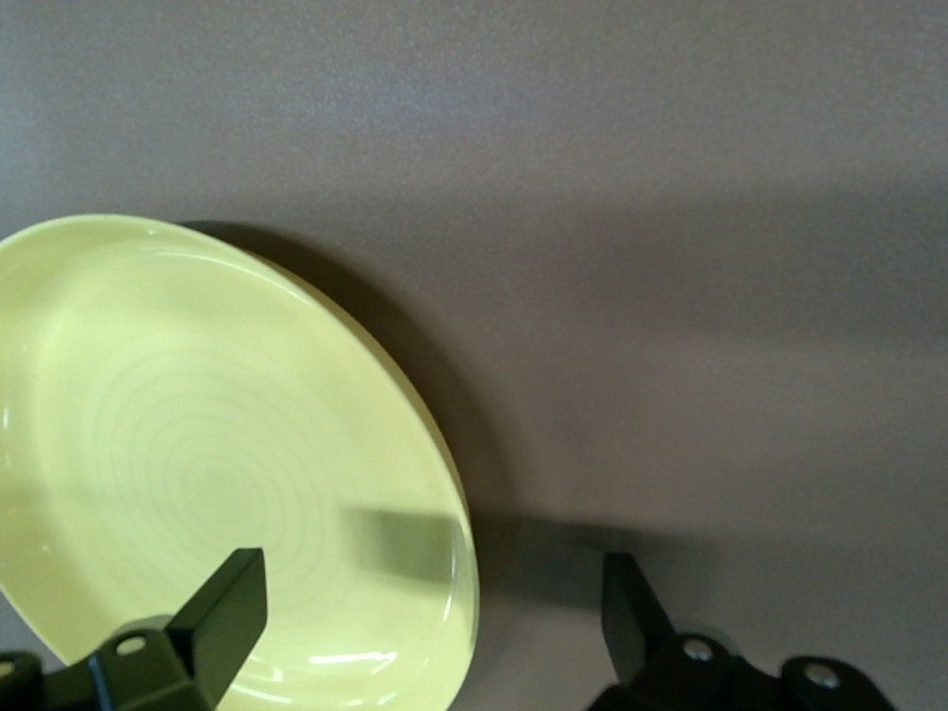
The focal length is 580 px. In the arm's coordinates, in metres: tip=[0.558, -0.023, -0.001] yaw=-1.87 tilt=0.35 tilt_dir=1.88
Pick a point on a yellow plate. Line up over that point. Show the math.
Yellow plate: pixel (191, 461)
Spot straight below the gripper: (440, 566)
Offset right in the picture ≈ -0.081 m
Offset up in the picture ≈ 0.022 m
Picture right, in the arm's axes = (cos(yaw), sin(yaw)) = (cos(-1.87), sin(-1.87)) = (-0.295, -0.956)
Picture up, in the arm's axes = (-sin(yaw), cos(yaw)) = (0.956, -0.295)
Move = offset right × picture right + offset up × picture up = -0.081 × (-0.295, -0.956) + 0.022 × (0.956, -0.295) = (0.045, 0.071) m
New position = tip + move = (0.558, -0.023) + (0.045, 0.071) = (0.603, 0.048) m
Distance to move = √(0.045² + 0.071²) = 0.084 m
Lined up to begin with (within 0.02 m)? 0.084 ≥ 0.02, so no
